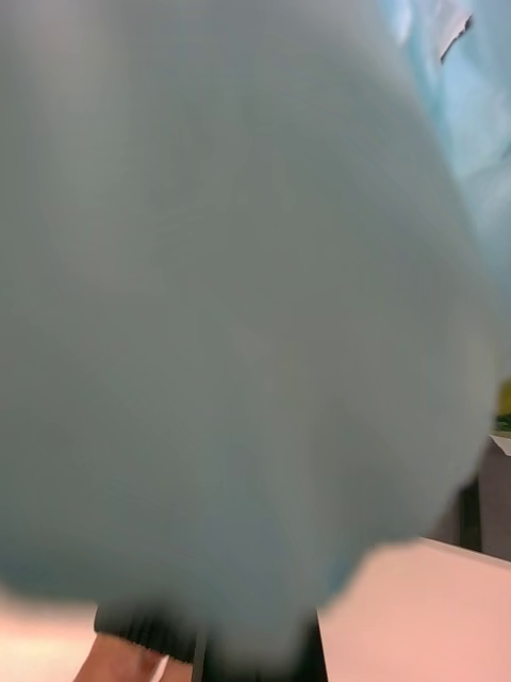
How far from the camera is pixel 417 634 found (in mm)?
392

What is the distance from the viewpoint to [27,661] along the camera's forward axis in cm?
37.8

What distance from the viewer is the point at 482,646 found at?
15.18 inches

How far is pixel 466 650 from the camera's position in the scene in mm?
383
